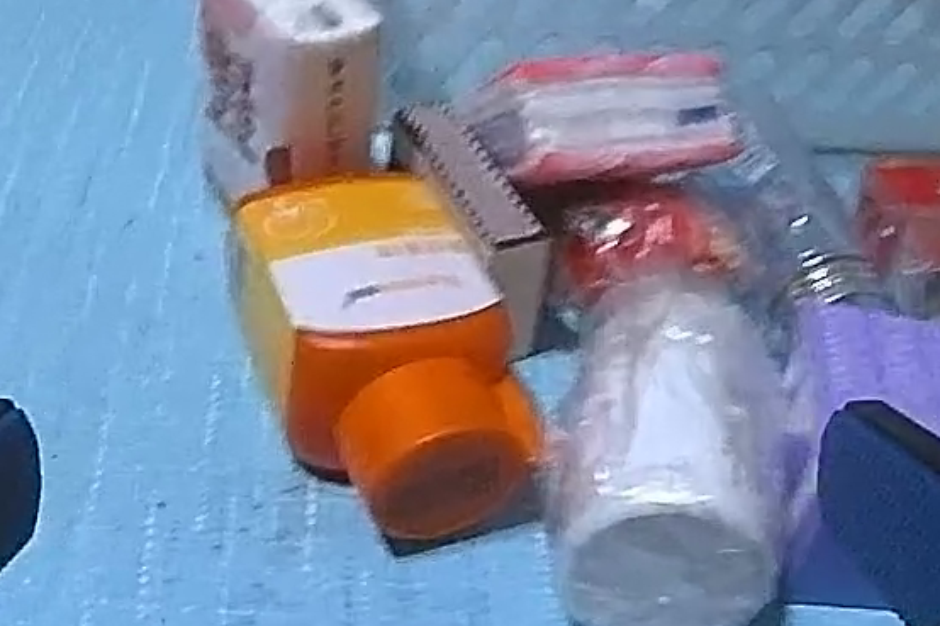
Prompt: Tap the red-white packet near column 613, row 111 on its side nearest the orange bottle near column 384, row 328. Does it scoot left or right as the camera sees it?
Response: right

Prompt: If objects were handed over in order from the top of the image to the bottom, which of the red-white packet near column 613, row 111 or the orange bottle near column 384, row 328 would be handed over first?
Response: the red-white packet

Prompt: After rotating the image a quarter turn to the left, would the red-white packet near column 613, row 111 sit above or below the orange bottle near column 384, row 328?
Response: above

Prompt: Moving the white box near column 289, row 48 which way, left or right, would make it less off-centre in the picture?
Response: right

